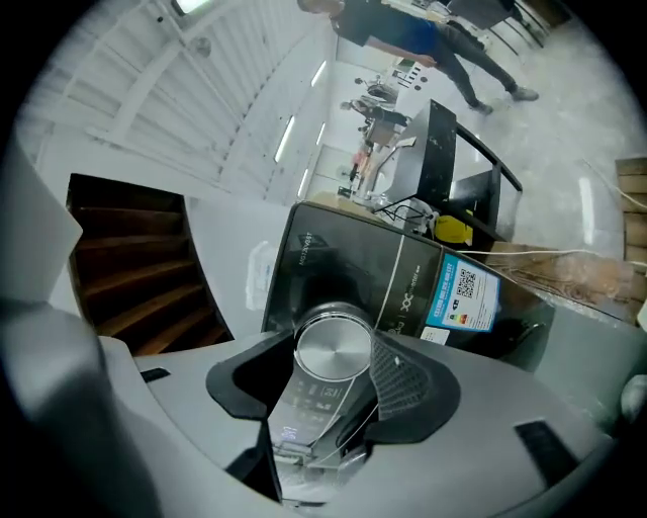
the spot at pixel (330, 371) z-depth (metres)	0.10
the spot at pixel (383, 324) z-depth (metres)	0.12
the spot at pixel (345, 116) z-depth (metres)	4.82
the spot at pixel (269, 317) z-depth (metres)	0.12
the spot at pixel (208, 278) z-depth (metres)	1.42
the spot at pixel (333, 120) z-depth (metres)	5.04
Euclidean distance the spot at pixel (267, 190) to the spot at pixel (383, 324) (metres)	4.46
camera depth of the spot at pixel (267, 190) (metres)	3.78
